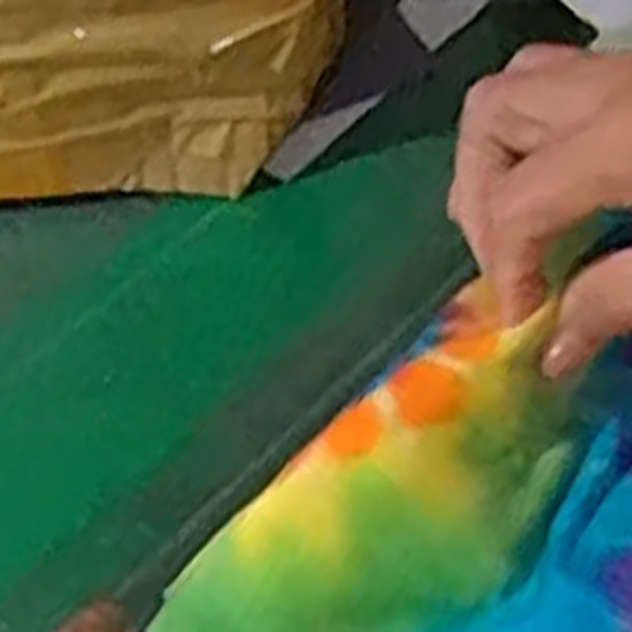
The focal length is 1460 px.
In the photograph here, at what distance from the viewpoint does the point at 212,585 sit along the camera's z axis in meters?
0.38

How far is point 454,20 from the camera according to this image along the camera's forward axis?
59.8cm

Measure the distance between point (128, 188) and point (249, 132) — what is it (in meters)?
0.05

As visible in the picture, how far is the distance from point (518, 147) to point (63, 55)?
0.17m

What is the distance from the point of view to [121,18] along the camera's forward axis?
459mm

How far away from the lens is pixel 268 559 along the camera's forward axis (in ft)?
1.25

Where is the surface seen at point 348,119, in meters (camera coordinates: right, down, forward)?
(0.012, -0.074, 0.550)

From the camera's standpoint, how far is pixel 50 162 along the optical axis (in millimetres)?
522

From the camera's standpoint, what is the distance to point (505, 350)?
384 mm

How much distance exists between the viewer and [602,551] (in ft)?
1.31

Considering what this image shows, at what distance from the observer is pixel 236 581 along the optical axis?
15.03 inches

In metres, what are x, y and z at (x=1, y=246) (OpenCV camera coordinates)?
(-0.115, -0.025, 0.534)

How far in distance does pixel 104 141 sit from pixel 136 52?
0.169ft

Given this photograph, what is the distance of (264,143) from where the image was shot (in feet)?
1.73

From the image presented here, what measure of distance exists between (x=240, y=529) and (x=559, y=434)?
9.6 centimetres

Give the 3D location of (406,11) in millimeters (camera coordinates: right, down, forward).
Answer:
(38, -128, 613)
